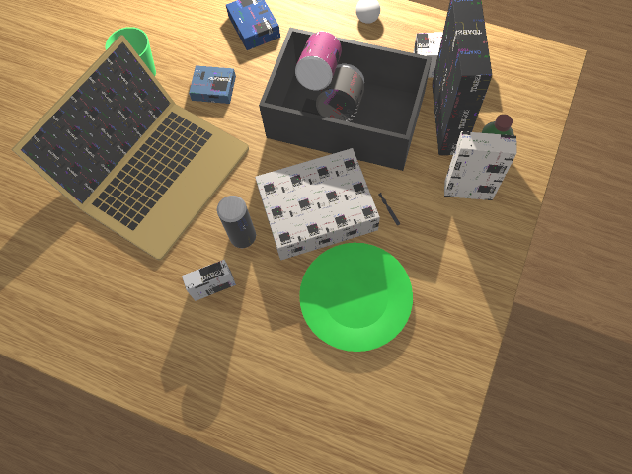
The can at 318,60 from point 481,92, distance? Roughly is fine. approximately 312 millimetres
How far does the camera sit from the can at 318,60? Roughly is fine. approximately 1128 millimetres
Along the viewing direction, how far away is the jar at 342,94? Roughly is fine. approximately 1160 millimetres
